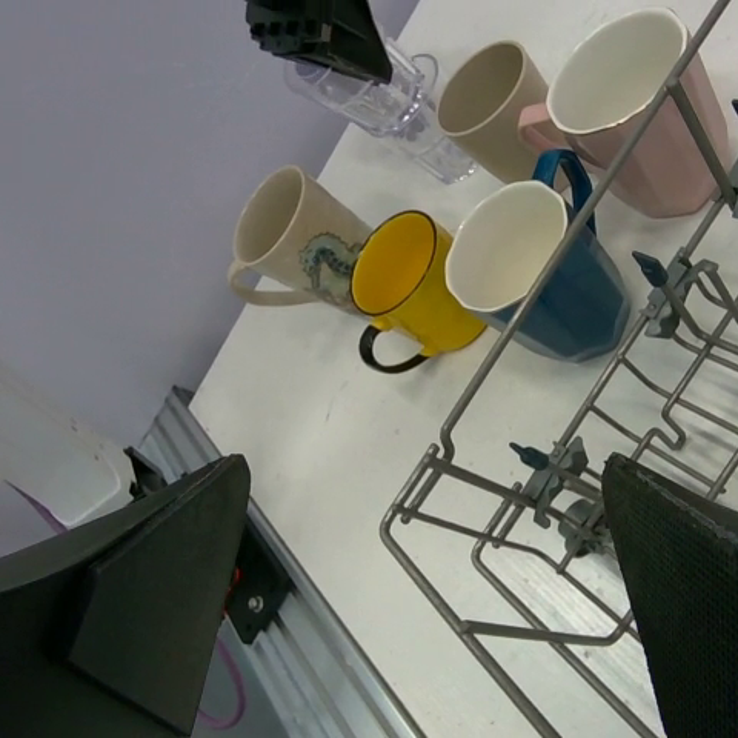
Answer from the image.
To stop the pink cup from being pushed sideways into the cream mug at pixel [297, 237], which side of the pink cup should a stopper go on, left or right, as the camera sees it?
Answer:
Left
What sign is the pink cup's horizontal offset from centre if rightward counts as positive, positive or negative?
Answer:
Positive
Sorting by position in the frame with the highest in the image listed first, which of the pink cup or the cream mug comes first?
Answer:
The pink cup
